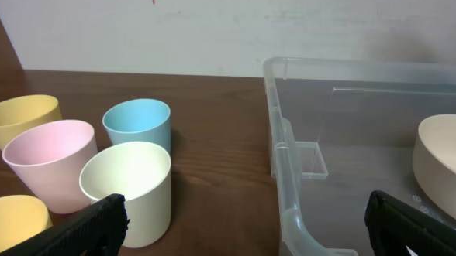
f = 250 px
| the yellow bowl at (19, 212) alignment move from the tool axis | Left by 0.177 m, then down by 0.084 m |
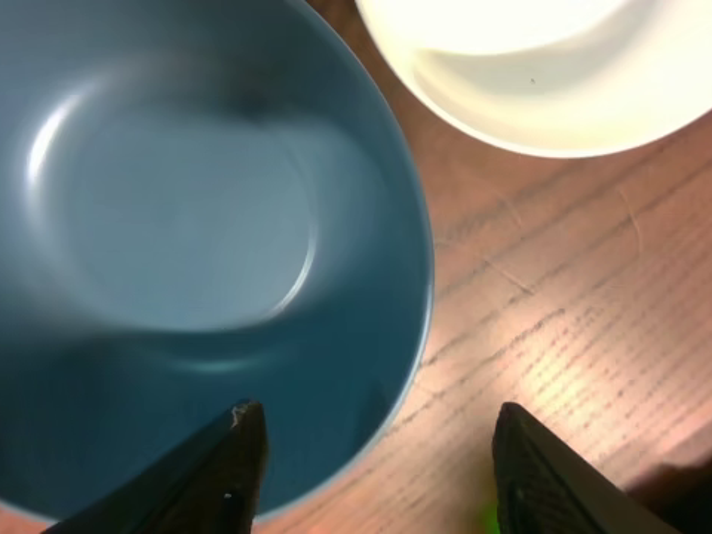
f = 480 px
| the blue bowl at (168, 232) alignment move from the tool axis | Left by 0.080 m, then up by 0.006 m |
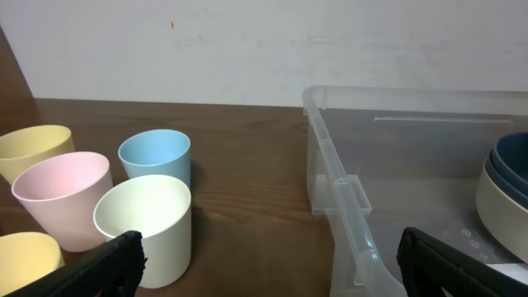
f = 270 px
| the yellow bowl at (30, 250) alignment move from the tool axis | Left by 0.178 m, then down by 0.085 m |
